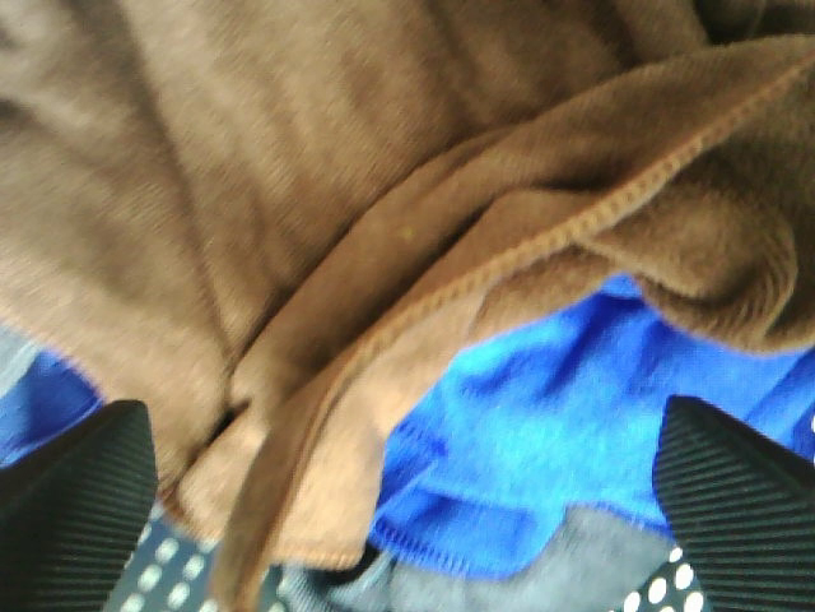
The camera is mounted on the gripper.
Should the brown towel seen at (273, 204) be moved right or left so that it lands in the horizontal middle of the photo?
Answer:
Right.
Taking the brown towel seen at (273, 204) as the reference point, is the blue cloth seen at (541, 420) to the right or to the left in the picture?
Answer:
Right.
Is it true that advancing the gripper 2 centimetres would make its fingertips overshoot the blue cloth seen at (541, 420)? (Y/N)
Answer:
N.
